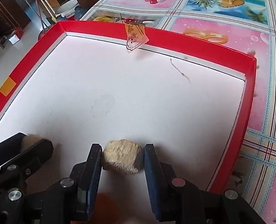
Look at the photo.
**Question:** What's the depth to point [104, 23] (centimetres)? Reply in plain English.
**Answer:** Seen from the camera, point [104, 23] lies at a depth of 18.6 centimetres.

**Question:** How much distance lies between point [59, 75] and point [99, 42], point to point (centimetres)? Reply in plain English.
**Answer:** The straight-line distance between point [59, 75] and point [99, 42] is 6.7 centimetres.

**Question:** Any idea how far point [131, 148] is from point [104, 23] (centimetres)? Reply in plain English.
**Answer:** Going straight from point [131, 148] to point [104, 23] covers 14.9 centimetres.

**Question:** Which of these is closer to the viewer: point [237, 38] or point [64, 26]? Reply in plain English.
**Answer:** Between point [237, 38] and point [64, 26], the one closer to the camera is point [237, 38].

